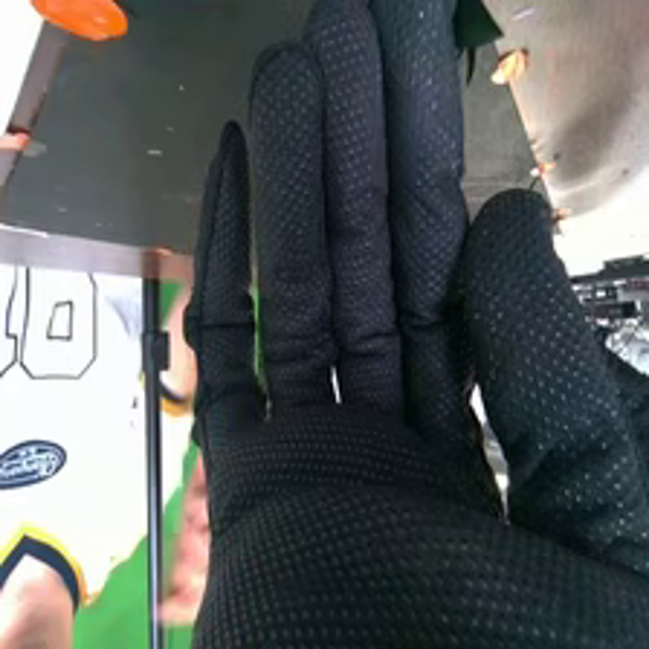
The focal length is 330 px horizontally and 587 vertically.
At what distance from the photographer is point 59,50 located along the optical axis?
10.4 cm

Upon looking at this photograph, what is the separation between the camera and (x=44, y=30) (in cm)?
9.8

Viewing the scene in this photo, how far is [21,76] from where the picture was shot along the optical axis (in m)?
0.110

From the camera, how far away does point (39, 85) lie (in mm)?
115
